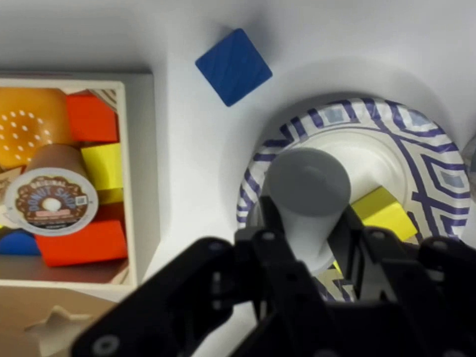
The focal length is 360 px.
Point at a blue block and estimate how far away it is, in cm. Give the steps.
Pixel: (232, 66)
Edges: (216, 44), (251, 90)
Size in pixels = √((251 - 216)² + (90 - 44)²) = 58 px
Real size ≈ 2.9 cm
Depth = focal length · real size / size in pixels = 360 · 2.9 / 58 = 18.0 cm
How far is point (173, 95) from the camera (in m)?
0.25
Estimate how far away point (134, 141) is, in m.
0.21
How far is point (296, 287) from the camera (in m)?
0.09
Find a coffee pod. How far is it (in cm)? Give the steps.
Pixel: (51, 200)
Edges: (7, 210), (87, 178)
Size in pixels = √((87 - 7)² + (210 - 178)²) = 86 px
Real size ≈ 4.9 cm
Depth = focal length · real size / size in pixels = 360 · 4.9 / 86 = 20.5 cm
